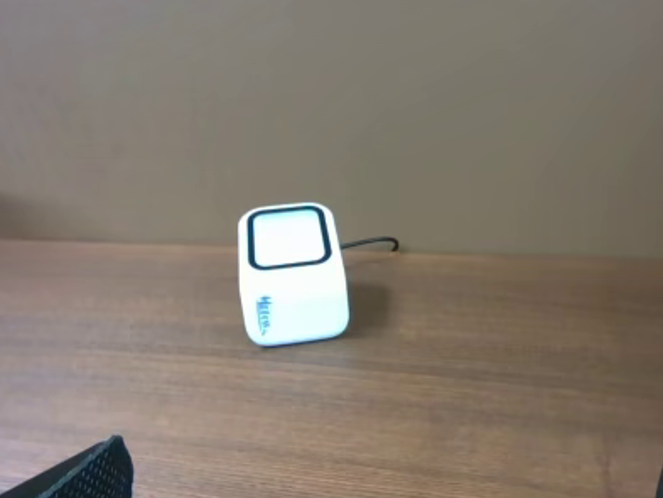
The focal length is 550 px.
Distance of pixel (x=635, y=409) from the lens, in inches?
Approximately 13.7 inches.
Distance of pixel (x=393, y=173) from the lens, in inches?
Approximately 23.6 inches.
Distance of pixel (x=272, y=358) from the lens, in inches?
Approximately 18.0 inches.
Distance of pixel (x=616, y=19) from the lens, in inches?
Approximately 18.6 inches.
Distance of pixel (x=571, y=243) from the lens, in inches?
Approximately 22.6 inches.
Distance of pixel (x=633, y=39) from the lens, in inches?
Approximately 18.8 inches.
